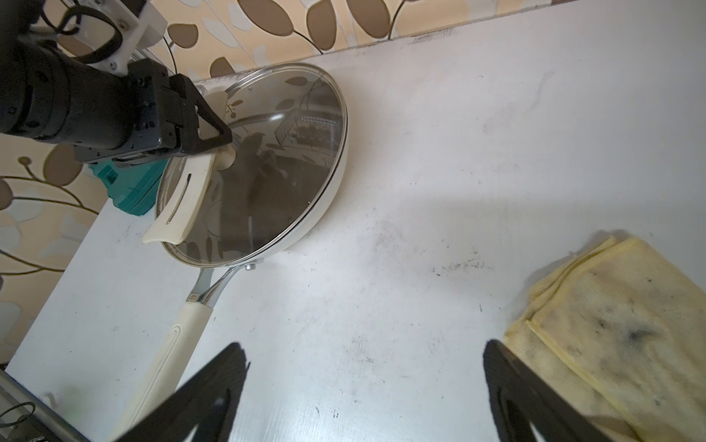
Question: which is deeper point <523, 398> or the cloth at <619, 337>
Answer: cloth at <619, 337>

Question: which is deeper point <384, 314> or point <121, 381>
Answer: point <121, 381>

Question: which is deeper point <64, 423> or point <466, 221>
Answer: point <64, 423>

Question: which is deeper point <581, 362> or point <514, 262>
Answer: point <514, 262>

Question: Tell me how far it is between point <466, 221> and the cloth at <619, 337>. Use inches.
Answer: 6.1

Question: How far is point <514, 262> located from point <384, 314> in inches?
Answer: 6.0

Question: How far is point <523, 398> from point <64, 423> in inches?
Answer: 25.4

